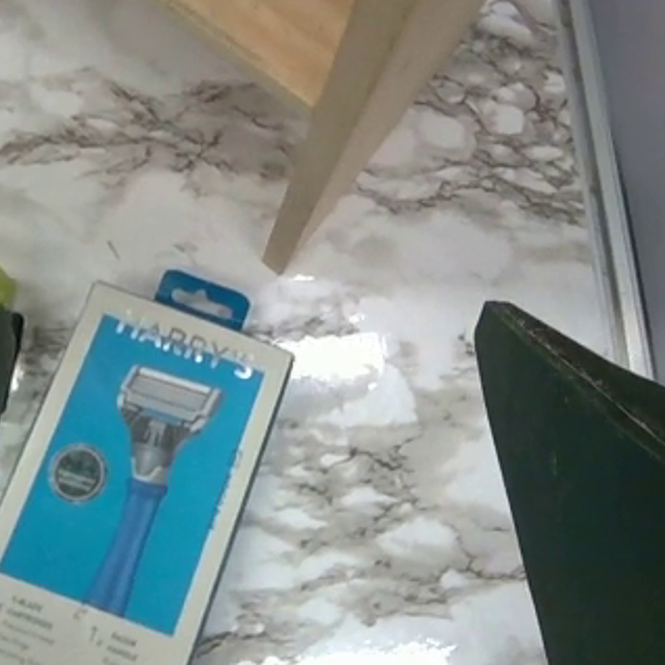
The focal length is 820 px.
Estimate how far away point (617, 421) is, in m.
0.089
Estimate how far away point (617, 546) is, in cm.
9.0
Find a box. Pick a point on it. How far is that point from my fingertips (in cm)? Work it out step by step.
Where the fingertips would meet: at (239, 324), depth ≈ 14.9 cm
Box: at (97, 567), depth ≈ 39.3 cm
Forward = object depth − fingertip depth = 39.3 − 14.9 = 24.4 cm
Right of the fingertips ≈ -7.9 cm
Down from the fingertips ≈ 14.9 cm
Total distance = √(forward² + right² + down²) = √(24.4² + (-7.9)² + 14.9²) = 29.7 cm
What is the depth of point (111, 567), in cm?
39.3
